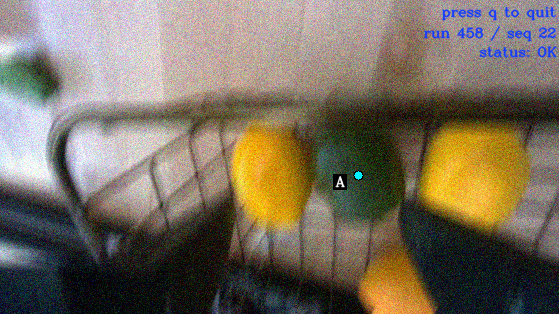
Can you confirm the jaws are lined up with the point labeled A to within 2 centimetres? Nope.
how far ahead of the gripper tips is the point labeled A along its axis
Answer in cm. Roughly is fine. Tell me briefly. Looks like 4 centimetres.
